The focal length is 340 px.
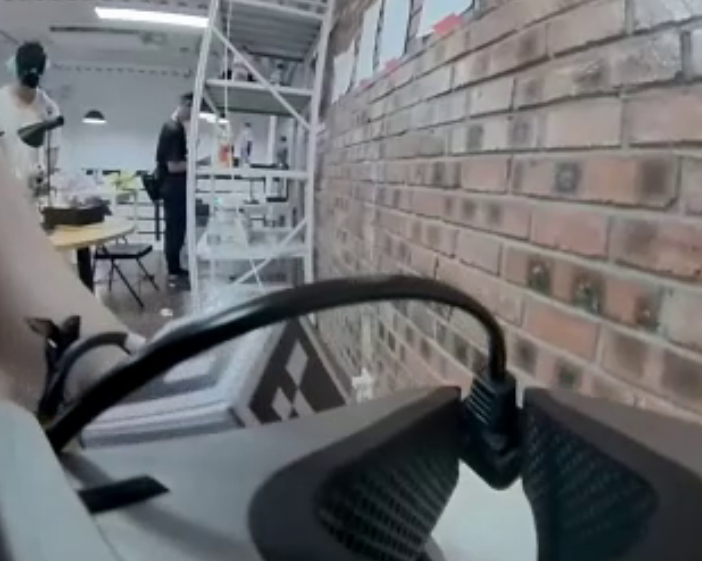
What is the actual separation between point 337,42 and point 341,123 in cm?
54.4

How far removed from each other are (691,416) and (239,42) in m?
2.578

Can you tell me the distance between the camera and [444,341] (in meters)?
0.633

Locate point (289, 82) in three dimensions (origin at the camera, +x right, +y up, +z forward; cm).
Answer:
(-51.8, 135.2, 231.1)

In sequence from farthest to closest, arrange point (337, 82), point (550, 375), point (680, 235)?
1. point (337, 82)
2. point (550, 375)
3. point (680, 235)

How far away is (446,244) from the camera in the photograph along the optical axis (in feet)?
1.945

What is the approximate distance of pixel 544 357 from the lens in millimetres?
384

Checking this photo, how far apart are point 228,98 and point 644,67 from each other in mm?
2047

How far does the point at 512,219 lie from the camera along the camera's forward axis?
416 millimetres

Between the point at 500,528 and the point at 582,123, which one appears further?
the point at 582,123

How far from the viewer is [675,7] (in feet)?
0.482

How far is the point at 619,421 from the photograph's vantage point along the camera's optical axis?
0.068 m

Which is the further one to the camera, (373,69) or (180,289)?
(180,289)

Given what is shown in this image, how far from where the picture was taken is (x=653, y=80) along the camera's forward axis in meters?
0.191

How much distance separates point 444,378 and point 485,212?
1.111 ft

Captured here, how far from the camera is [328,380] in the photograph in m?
0.147

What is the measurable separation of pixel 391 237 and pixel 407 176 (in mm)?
167

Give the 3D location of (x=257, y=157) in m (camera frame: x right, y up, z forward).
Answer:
(-0.698, 0.838, 2.484)

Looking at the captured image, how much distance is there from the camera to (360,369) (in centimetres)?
121.4

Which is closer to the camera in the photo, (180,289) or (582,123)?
(582,123)

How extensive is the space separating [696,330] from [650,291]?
0.184 feet

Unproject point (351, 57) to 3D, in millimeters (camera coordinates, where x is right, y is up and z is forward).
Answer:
(-57, 856, 1220)

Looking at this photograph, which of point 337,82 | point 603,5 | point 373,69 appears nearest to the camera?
point 603,5
